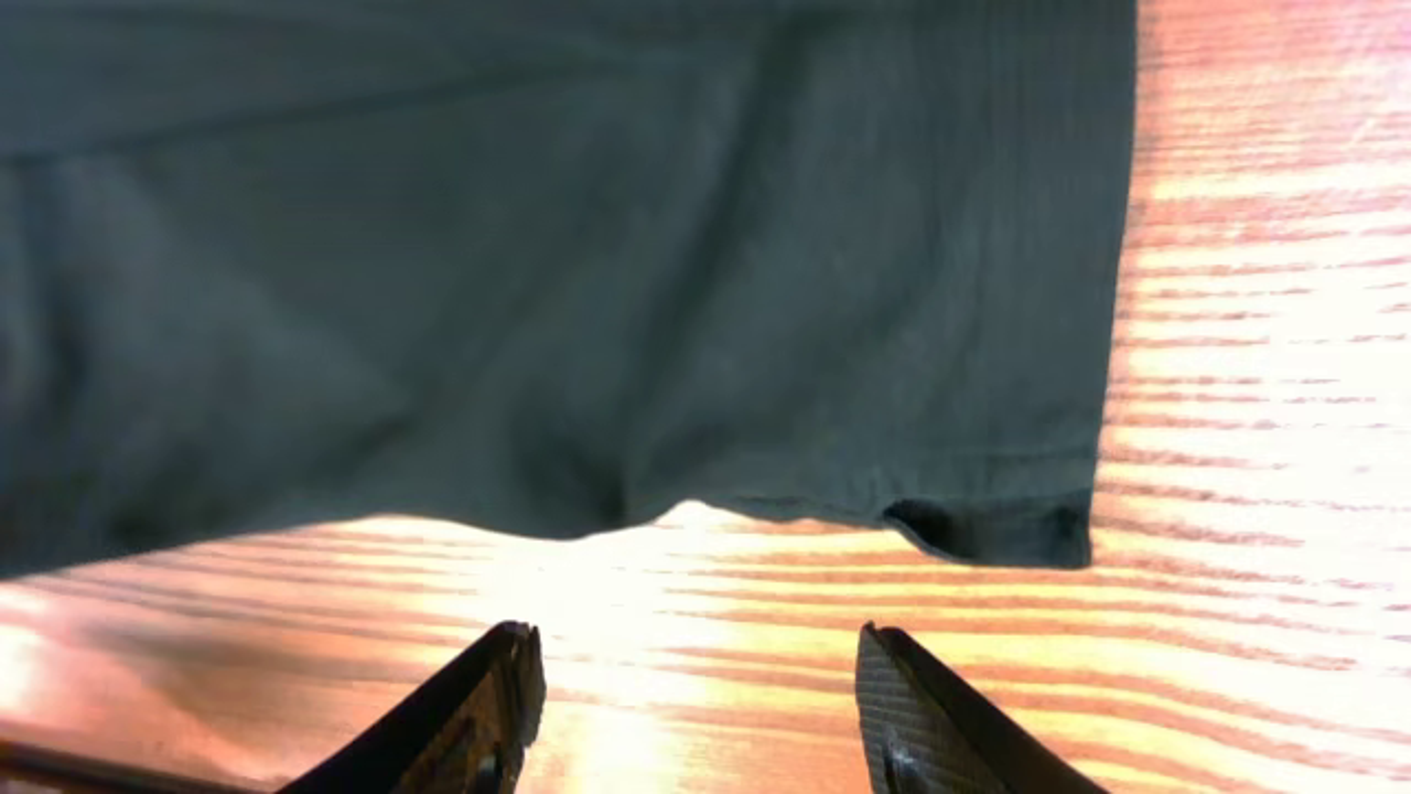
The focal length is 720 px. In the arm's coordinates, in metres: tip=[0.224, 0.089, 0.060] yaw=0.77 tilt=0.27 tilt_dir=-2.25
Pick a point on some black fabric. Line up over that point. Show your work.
Black fabric: pixel (525, 265)
Spot straight below the gripper: (785, 416)
Error right in the picture ≈ -0.060 m
Error up in the picture ≈ 0.029 m
Picture right, in the arm's axes = (cos(yaw), sin(yaw)) = (cos(0.77), sin(0.77)) = (0.718, 0.696)
Picture up, in the arm's axes = (-sin(yaw), cos(yaw)) = (-0.696, 0.718)
Move = error right · picture right + error up · picture up = -0.060 · (0.718, 0.696) + 0.029 · (-0.696, 0.718) = (-0.063, -0.021) m
Goal = tip + move = (0.224, 0.089) + (-0.063, -0.021) = (0.161, 0.068) m
Distance to move = √((-0.063)² + (-0.021)²) = 0.066 m
Lined up to begin with (within 0.02 m)? 0.066 ≥ 0.02, so no
